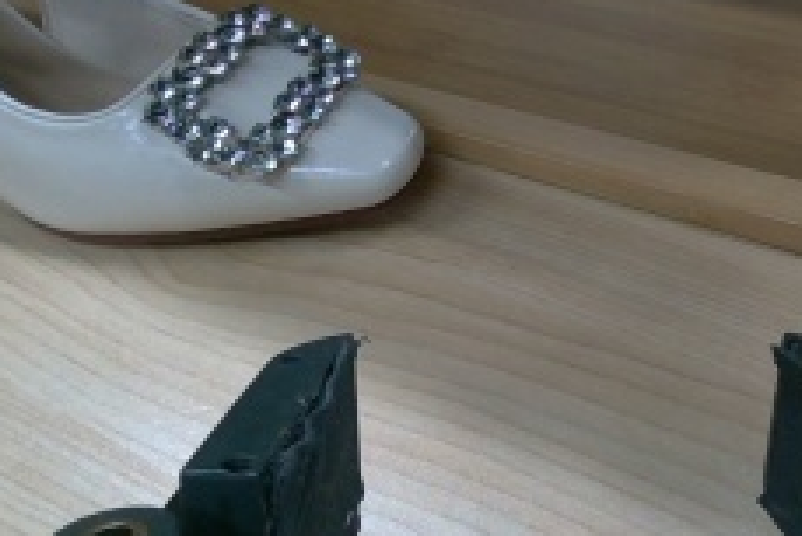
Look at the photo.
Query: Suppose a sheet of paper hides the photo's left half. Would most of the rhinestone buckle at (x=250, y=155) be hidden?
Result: yes
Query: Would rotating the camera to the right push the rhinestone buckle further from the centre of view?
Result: yes
